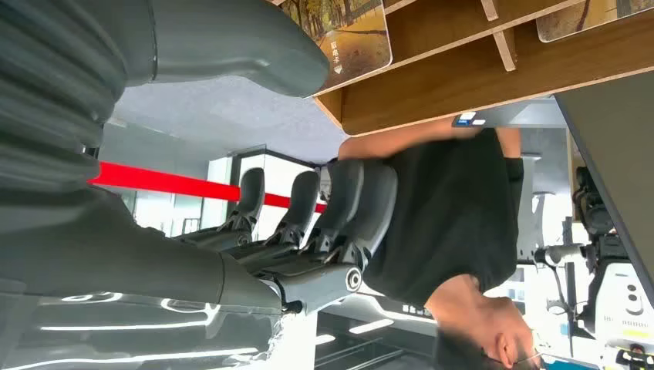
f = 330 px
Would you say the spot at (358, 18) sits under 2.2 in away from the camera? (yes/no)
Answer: No
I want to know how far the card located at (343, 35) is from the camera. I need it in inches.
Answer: Roughly 5.4 in.
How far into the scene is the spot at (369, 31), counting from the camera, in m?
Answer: I'd estimate 0.133 m.
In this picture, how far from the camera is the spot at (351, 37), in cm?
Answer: Somewhere near 13.7 cm.
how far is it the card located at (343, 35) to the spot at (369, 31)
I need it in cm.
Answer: They're about 1.2 cm apart.
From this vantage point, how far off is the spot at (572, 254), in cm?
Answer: The camera is 176.3 cm from the spot at (572, 254).
